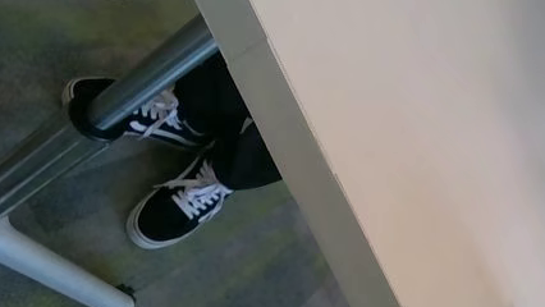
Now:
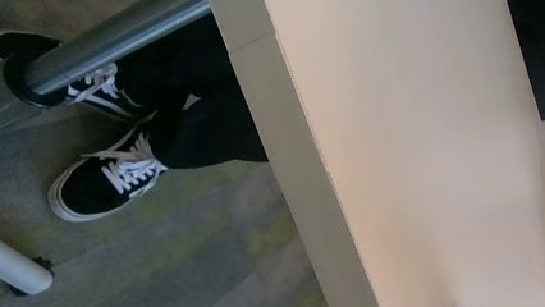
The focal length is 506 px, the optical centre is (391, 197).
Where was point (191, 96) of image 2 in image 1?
[246, 120]
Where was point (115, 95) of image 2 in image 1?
[179, 126]
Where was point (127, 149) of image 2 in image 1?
[193, 176]
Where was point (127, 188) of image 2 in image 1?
[196, 214]
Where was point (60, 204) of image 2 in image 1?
[138, 233]
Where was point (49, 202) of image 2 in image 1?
[127, 232]
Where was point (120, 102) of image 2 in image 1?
[184, 133]
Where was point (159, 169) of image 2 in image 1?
[224, 193]
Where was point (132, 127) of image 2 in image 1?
[196, 155]
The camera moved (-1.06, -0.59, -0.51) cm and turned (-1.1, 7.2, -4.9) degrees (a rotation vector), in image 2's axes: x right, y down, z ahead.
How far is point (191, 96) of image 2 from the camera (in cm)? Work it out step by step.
In image 1: (246, 120)
Lens distortion: small
Without the rotation = (246, 120) rotated by (1.1, -7.2, 4.9) degrees = (182, 91)
Parallax in x = 182 - 191 = -9 px, too small to triangulate
Estimated depth ≈ 93.3 cm
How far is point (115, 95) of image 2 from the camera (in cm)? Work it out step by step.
In image 1: (179, 126)
Lens distortion: small
Without the rotation = (179, 126) rotated by (1.1, -7.2, 4.9) degrees = (107, 89)
Parallax in x = 107 - 115 = -8 px, too small to triangulate
Estimated depth ≈ 84.8 cm
